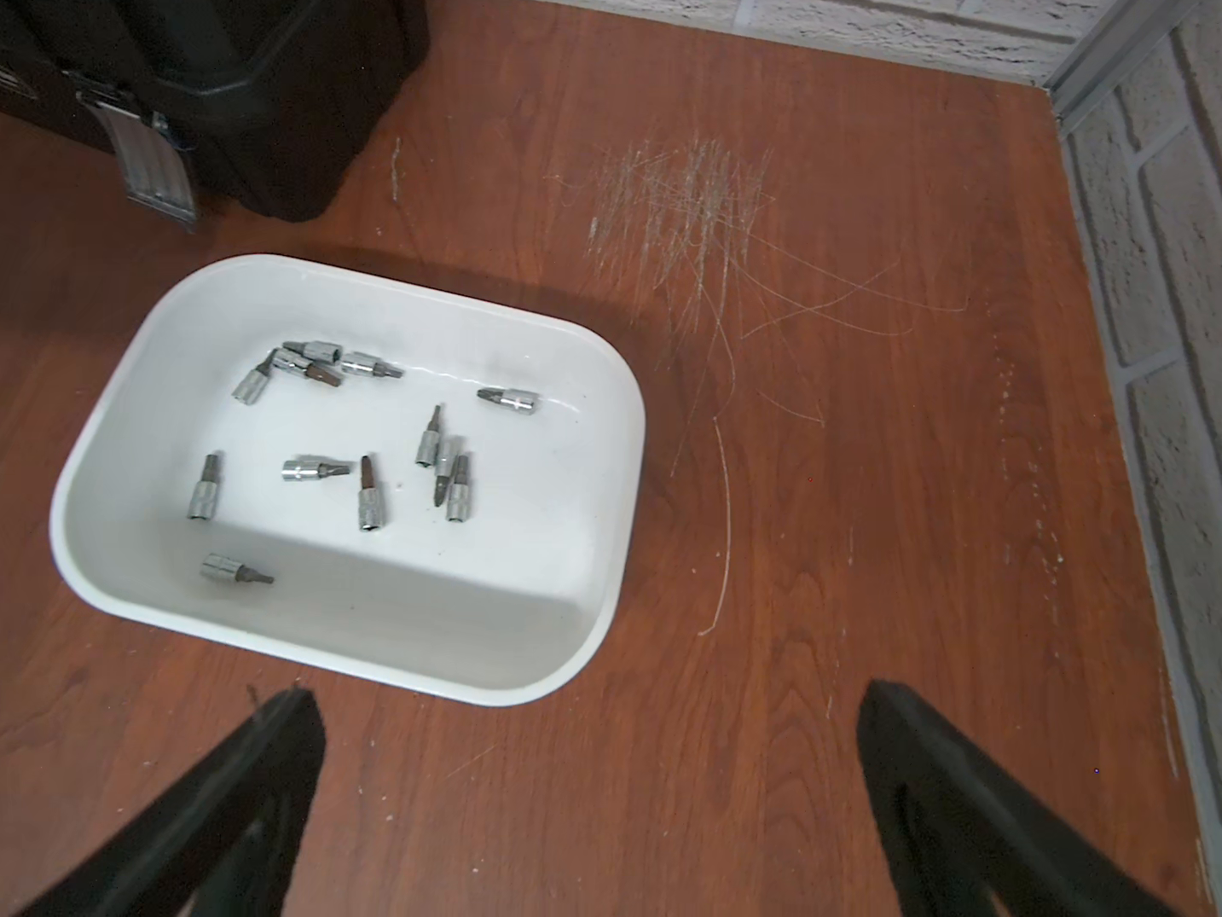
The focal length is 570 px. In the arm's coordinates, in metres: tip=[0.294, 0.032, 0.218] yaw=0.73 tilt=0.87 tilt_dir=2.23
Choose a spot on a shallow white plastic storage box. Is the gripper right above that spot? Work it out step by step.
Shallow white plastic storage box: at (471, 609)
Where the gripper would land: (568, 687)
Error right in the image ≈ -0.049 m
Error up in the image ≈ 0.032 m
Image right, in the arm's axes = (cos(yaw), sin(yaw)) = (cos(0.73), sin(0.73)) = (0.745, 0.667)
Image up, in the arm's axes = (-sin(yaw), cos(yaw)) = (-0.667, 0.745)
Move = error right × image right + error up × image up = -0.049 × (0.745, 0.667) + 0.032 × (-0.667, 0.745) = (-0.058, -0.009) m
Target = tip + move = (0.294, 0.032) + (-0.058, -0.009) = (0.236, 0.023) m
Length of the move = √((-0.058)² + (-0.009)²) = 0.059 m
Lined up (within 0.02 m)? 0.059 ≥ 0.02, so no
